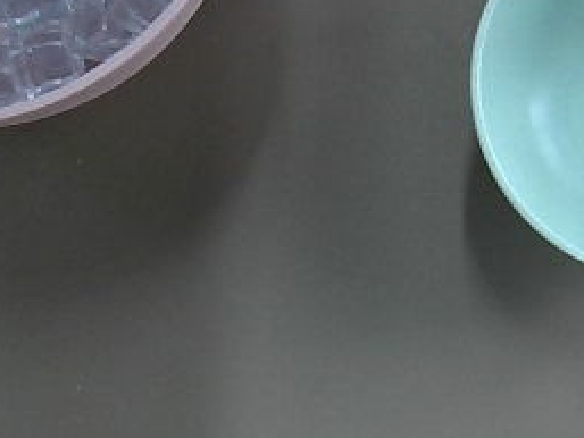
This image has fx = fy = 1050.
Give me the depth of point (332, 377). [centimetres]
40.1

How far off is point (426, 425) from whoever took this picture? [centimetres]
39.7

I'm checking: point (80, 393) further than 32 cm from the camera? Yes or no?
yes

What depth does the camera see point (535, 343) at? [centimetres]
39.8

